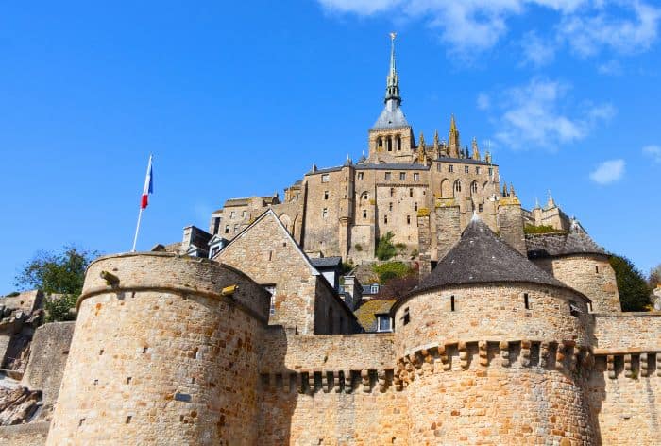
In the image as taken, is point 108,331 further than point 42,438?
No

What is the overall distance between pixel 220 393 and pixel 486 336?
7839mm

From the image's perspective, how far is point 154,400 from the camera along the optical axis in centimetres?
1678

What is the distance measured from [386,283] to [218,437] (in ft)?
165

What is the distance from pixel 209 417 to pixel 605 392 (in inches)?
458

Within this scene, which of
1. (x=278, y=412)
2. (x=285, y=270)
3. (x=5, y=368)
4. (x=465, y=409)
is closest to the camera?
(x=465, y=409)

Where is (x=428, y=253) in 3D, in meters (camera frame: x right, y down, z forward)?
(3.85, 1.21, 24.48)

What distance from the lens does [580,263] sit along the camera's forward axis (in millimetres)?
25297

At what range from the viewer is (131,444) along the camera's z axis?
16.2 meters

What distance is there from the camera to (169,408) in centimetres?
1683

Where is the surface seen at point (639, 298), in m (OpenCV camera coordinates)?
(16.98, 4.12, 34.16)

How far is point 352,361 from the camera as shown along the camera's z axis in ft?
66.5

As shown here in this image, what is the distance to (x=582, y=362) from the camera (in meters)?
17.9

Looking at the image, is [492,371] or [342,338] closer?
[492,371]

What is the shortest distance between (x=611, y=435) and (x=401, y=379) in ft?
20.2

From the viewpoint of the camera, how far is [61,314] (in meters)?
38.8

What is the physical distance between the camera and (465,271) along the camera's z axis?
1847 cm

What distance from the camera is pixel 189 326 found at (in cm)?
1812

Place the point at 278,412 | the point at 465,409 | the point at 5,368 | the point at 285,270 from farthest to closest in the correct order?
the point at 5,368, the point at 285,270, the point at 278,412, the point at 465,409

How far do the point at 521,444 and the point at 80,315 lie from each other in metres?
13.2

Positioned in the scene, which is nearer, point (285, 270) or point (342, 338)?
point (342, 338)

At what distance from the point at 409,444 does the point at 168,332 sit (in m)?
7.69

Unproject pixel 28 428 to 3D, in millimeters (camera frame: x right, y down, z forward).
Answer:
(-11138, 7582, 22969)
